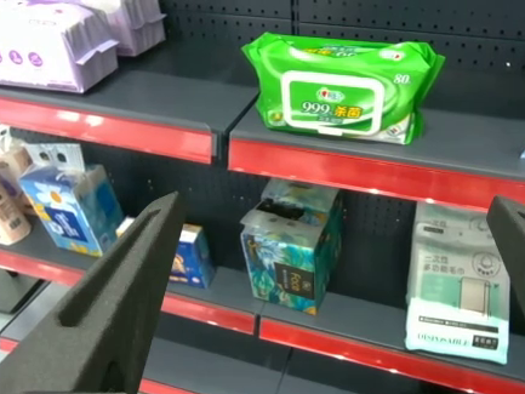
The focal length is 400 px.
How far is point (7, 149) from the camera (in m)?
0.83
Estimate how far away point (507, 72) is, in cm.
62.1
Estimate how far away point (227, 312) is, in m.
0.75
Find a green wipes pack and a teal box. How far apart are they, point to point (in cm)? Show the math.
Green wipes pack: at (346, 89), depth ≈ 43.1 cm
Teal box: at (73, 199), depth ≈ 72.6 cm
Difference in the image plane ≈ 48.3 cm
Depth difference = 72.6 - 43.1 = 29.5 cm
Straight-line distance = √(difference in the image plane² + depth difference²) = √(48.3² + 29.5²) = 56.6 cm
